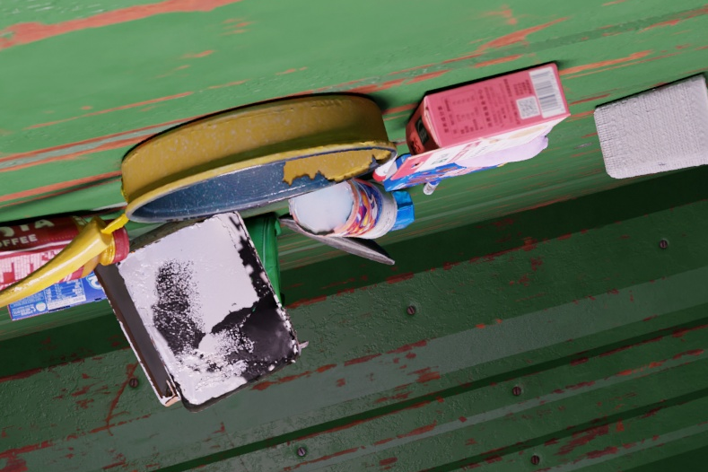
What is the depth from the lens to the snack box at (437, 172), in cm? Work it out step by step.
Edge pixels: (375, 180), (499, 164)
Physical span across the view ≈ 14.2 cm
Apparent span = √((499 − 375)² + (180 − 164)²) = 125 px
Focal length ≈ 820 px
Depth = focal length × physical span / apparent span = 820 × 14.2 / 125 = 93.2 cm
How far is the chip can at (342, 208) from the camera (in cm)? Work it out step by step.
Edge pixels: (287, 202), (397, 209)
Physical span across the view ≈ 12.2 cm
Apparent span = √((397 − 287)² + (209 − 202)²) = 110 px
Depth = focal length × physical span / apparent span = 820 × 12.2 / 110 = 90.9 cm
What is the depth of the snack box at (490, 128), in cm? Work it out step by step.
Edge pixels: (406, 139), (565, 96)
Physical span across the view ≈ 13.0 cm
Apparent span = √((565 − 406)² + (139 − 96)²) = 165 px
Depth = focal length × physical span / apparent span = 820 × 13.0 / 165 = 64.6 cm
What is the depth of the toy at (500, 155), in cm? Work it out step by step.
Edge pixels: (453, 162), (546, 132)
Physical span across the view ≈ 9.9 cm
Apparent span = √((546 − 453)² + (162 − 132)²) = 98 px
Depth = focal length × physical span / apparent span = 820 × 9.9 / 98 = 82.8 cm
